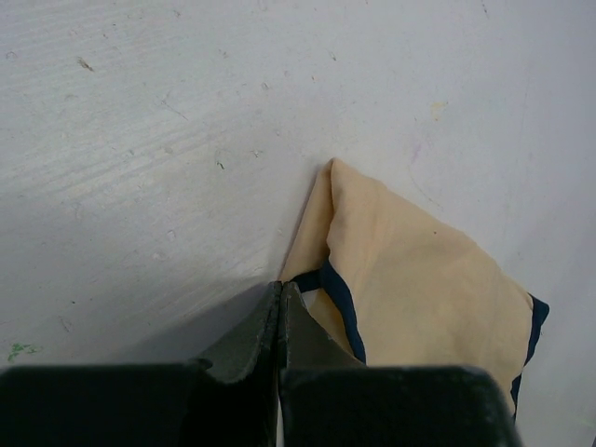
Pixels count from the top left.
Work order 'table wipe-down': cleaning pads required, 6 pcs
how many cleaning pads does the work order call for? It calls for 6 pcs.
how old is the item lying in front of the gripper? Can't tell its age from the photo.
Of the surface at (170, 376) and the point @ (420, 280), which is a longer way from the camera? the point @ (420, 280)
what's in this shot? A folded tan cloth item with dark blue trim lies on a pale, marked-up surface, with black gripper fingers at the bottom edge.
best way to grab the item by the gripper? Pinch a raised fold, lift gently.
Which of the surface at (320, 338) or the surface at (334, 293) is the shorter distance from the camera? the surface at (320, 338)
